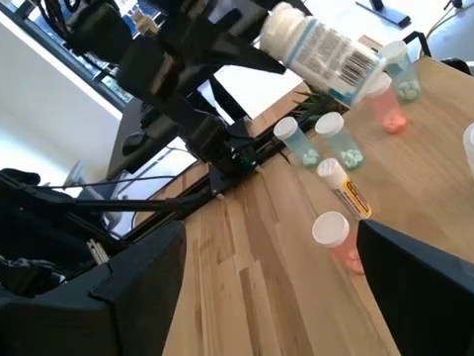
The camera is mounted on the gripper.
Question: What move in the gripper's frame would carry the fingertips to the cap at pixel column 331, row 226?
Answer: Move 50 mm to the right, 57 mm down and 107 mm forward.

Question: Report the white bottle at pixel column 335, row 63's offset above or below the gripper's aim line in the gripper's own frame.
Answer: The white bottle at pixel column 335, row 63 is 53 mm up.

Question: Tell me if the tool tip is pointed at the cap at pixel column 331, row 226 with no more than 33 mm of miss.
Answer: No.

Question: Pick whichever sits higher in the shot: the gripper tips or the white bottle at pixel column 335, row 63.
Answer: In the shot, the white bottle at pixel column 335, row 63 appears higher than the gripper tips.

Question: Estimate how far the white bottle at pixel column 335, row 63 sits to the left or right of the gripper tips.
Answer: Something like 53 mm to the right.

